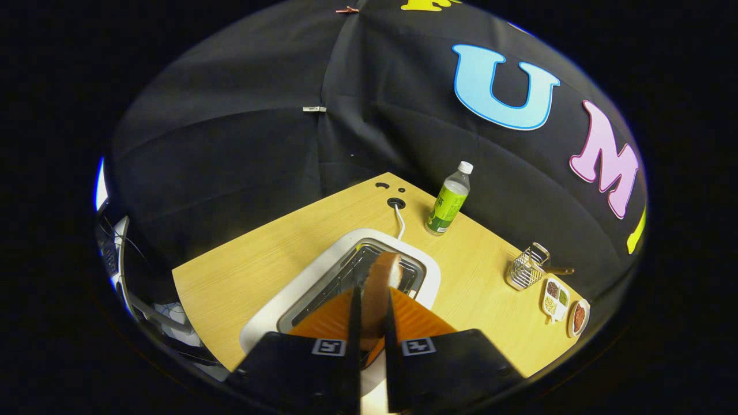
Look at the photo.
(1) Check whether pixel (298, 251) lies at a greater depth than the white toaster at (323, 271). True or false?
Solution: True
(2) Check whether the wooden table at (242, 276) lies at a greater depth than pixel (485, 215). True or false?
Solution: False
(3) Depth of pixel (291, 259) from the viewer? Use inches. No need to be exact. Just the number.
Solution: 14
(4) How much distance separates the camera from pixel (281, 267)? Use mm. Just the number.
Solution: 324
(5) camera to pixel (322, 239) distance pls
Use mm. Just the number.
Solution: 399
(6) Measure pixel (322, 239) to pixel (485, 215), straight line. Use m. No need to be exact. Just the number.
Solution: 0.51
